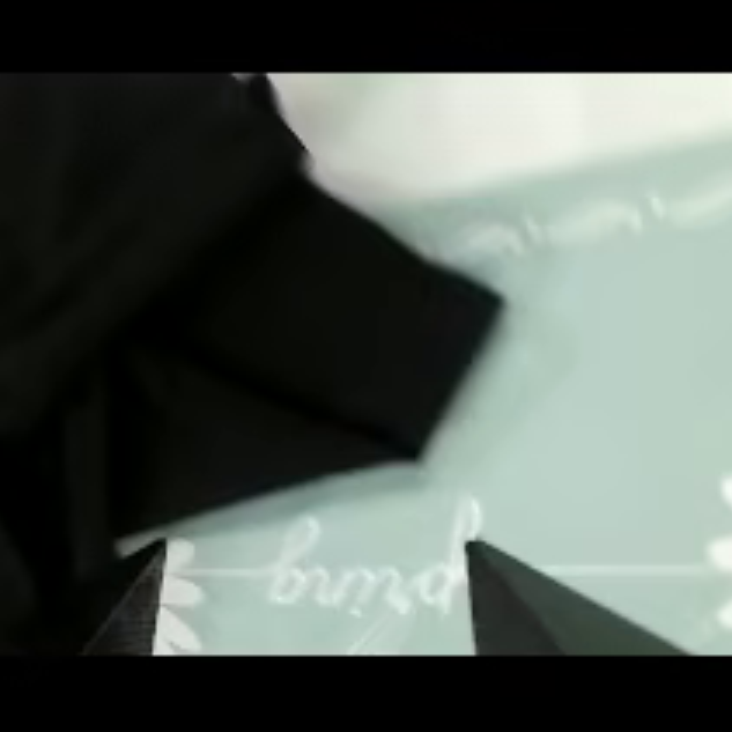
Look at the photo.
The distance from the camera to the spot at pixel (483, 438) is 0.29 meters.
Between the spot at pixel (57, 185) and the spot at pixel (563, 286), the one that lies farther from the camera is the spot at pixel (57, 185).
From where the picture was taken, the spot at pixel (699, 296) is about 0.26 meters away.
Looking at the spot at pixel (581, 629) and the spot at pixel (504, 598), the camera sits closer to the spot at pixel (581, 629).
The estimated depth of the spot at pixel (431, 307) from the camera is 0.29 meters.
